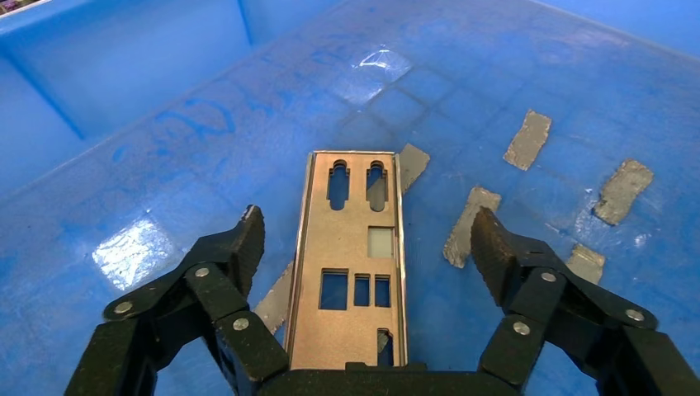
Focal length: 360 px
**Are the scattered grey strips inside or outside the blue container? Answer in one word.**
Inside

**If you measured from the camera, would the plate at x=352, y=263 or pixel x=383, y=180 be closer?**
The plate at x=352, y=263

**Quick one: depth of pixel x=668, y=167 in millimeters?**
~187 mm

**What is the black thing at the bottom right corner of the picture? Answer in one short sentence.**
It is one of the gripper's fingers.

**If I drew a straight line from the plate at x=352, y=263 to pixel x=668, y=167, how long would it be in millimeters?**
~175 mm

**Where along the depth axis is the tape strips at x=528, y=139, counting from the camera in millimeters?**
~203 mm

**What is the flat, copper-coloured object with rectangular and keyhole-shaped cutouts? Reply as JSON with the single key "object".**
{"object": "metal plate"}

